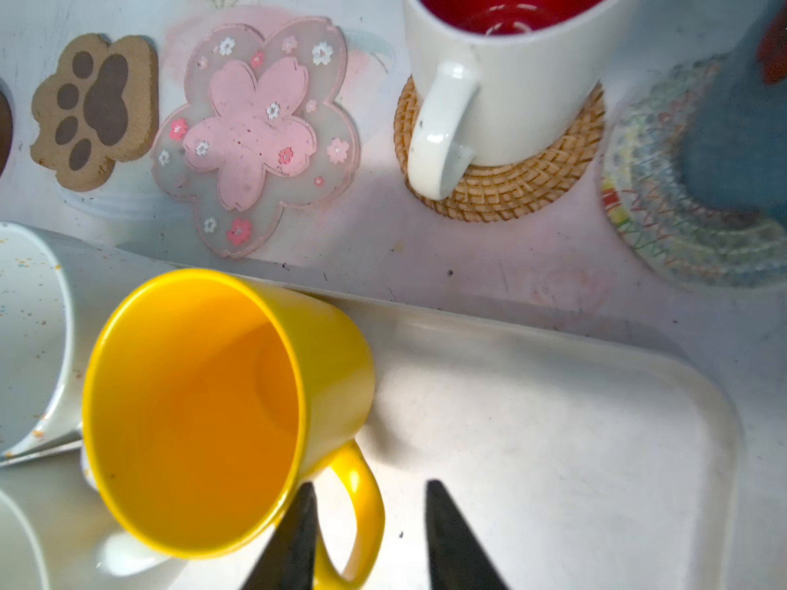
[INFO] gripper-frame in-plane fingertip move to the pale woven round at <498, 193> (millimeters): right: 70 / up: 59
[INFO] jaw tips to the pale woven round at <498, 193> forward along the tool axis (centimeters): 12.1
